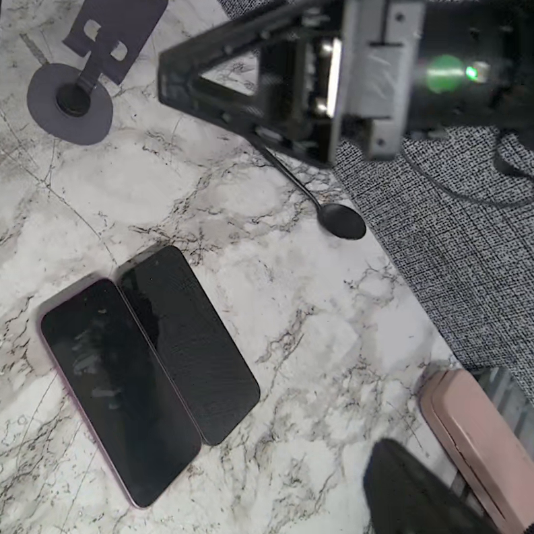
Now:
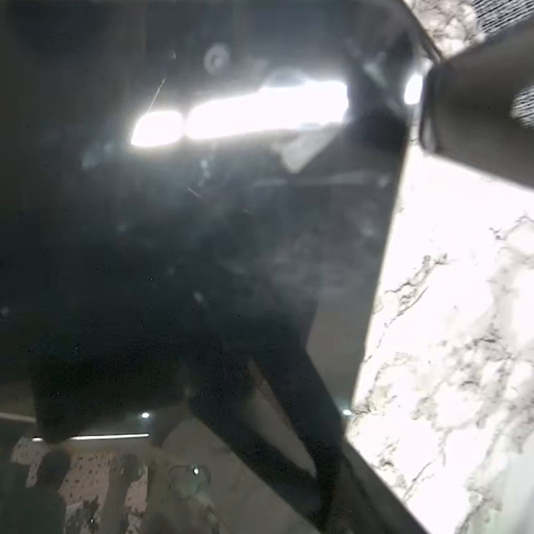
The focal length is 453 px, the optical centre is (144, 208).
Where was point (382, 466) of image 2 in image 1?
[293, 483]
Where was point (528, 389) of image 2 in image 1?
[400, 402]
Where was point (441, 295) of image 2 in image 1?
[315, 339]
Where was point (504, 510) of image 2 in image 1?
hidden
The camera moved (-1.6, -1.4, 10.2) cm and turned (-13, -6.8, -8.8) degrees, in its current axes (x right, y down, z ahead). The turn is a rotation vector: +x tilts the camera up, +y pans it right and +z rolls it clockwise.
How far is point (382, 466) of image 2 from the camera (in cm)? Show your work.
Match in image 1: (293, 483)
Lens distortion: small, but non-square pixels can throw off triangulation
Depth ≈ 29.9 cm
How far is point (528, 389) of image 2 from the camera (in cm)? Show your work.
Match in image 1: (400, 402)
Lens distortion: small, but non-square pixels can throw off triangulation
Depth ≈ 36.5 cm
